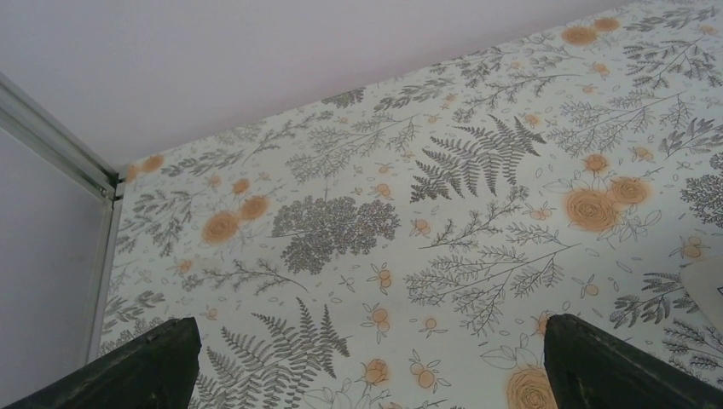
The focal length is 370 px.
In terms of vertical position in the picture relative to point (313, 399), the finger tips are further up.
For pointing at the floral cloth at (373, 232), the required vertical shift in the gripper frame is down.
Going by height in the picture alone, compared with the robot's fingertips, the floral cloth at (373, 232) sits higher.
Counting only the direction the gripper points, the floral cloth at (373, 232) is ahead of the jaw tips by 243 millimeters.
